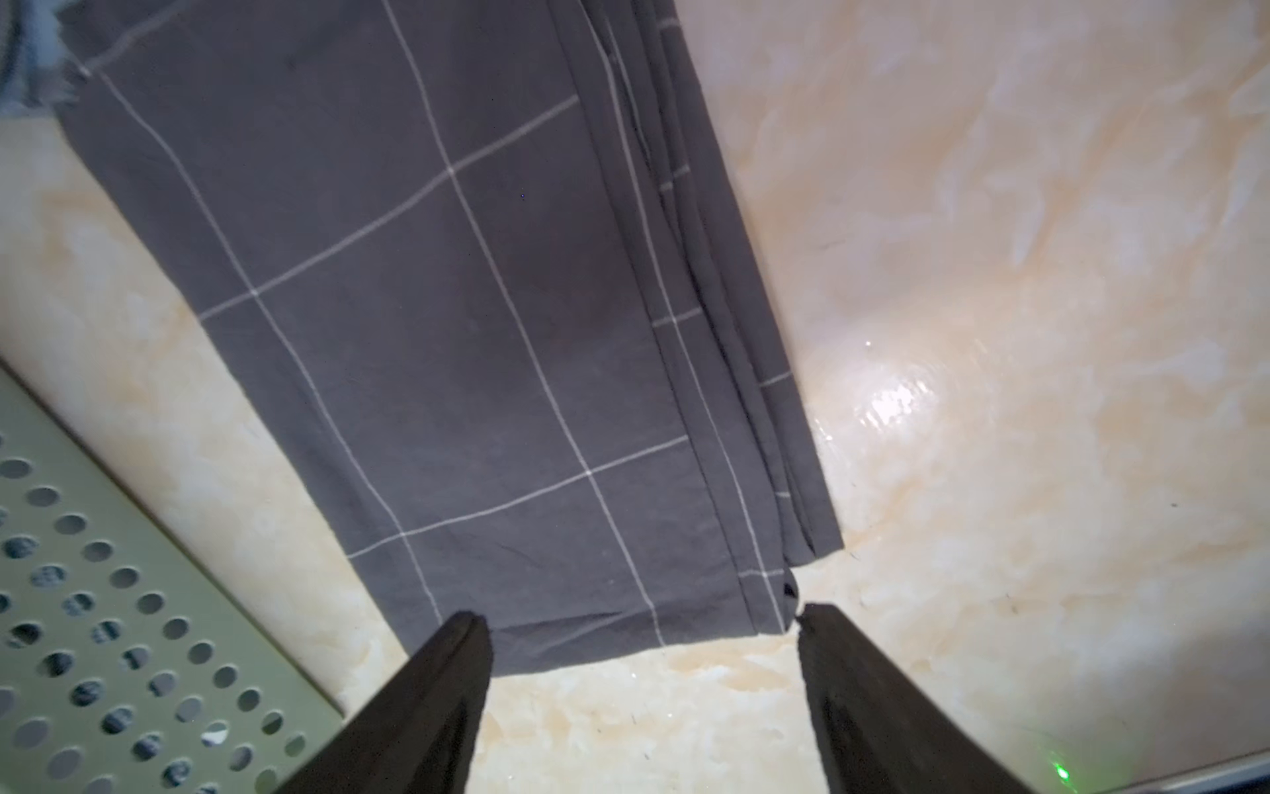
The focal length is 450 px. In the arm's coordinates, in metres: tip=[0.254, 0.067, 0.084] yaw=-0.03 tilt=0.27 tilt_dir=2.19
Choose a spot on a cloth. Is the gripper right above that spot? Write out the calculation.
Cloth: pixel (425, 194)
Where the gripper would land: (669, 491)
Offset right in the picture ≈ -0.080 m
Offset up in the picture ≈ 0.096 m
Picture right, in the arm's axes = (cos(yaw), sin(yaw)) = (cos(-0.03), sin(-0.03)) = (1.000, -0.030)
Picture up, in the arm's axes = (-sin(yaw), cos(yaw)) = (0.030, 1.000)
Move = offset right × picture right + offset up × picture up = -0.080 × (1.000, -0.030) + 0.096 × (0.030, 1.000) = (-0.077, 0.098) m
Target = tip + move = (0.254, 0.067) + (-0.077, 0.098) = (0.177, 0.165) m
Length of the move = √((-0.077)² + 0.098²) = 0.125 m
Lined up (within 0.02 m)? 0.125 ≥ 0.02, so no
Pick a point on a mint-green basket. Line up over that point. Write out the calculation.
Mint-green basket: pixel (152, 696)
Where the gripper would land: (669, 491)
Offset right in the picture ≈ -0.226 m
Offset up in the picture ≈ -0.099 m
Picture right, in the arm's axes = (cos(yaw), sin(yaw)) = (cos(-0.03), sin(-0.03)) = (1.000, -0.030)
Picture up, in the arm's axes = (-sin(yaw), cos(yaw)) = (0.030, 1.000)
Move = offset right × picture right + offset up × picture up = -0.226 × (1.000, -0.030) + (-0.099) × (0.030, 1.000) = (-0.229, -0.092) m
Target = tip + move = (0.254, 0.067) + (-0.229, -0.092) = (0.025, -0.025) m
Length of the move = √((-0.229)² + (-0.092)²) = 0.247 m
Lined up before the move (within 0.02 m)? 0.247 ≥ 0.02, so no
